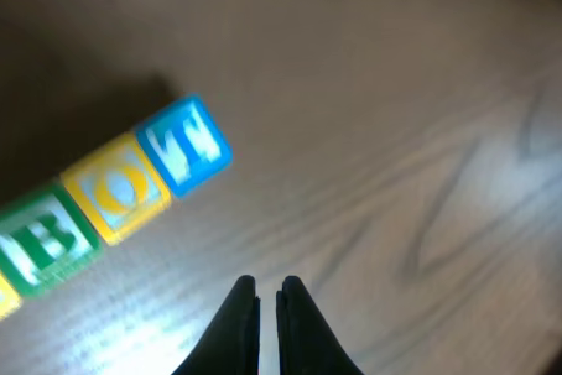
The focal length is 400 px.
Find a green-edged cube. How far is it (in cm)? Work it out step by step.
Position in the image: (37, 238)
Endpoints: (14, 203), (66, 278)
Size in pixels = sqrt((66 - 14)^2 + (278 - 203)^2) = 91 px
Actual size ≈ 3.1 cm
Distance = focal length * actual size / size in pixels = 400 * 3.1 / 91 = 13.6 cm
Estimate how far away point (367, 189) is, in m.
0.24
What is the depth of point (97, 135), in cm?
17.3
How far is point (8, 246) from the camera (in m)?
0.13
